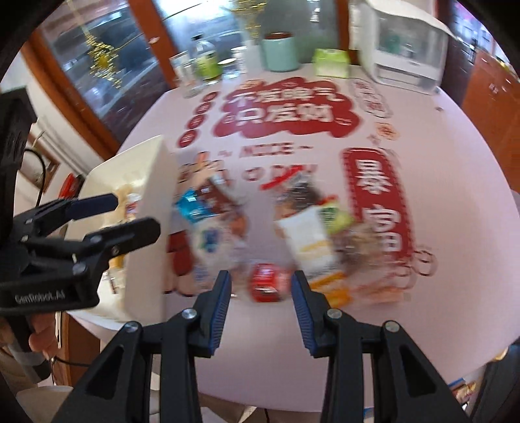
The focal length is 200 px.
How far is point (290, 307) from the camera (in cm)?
22.3
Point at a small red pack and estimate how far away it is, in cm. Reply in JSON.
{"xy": [268, 282], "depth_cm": 20.8}
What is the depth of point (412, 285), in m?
0.196
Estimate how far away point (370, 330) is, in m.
0.068
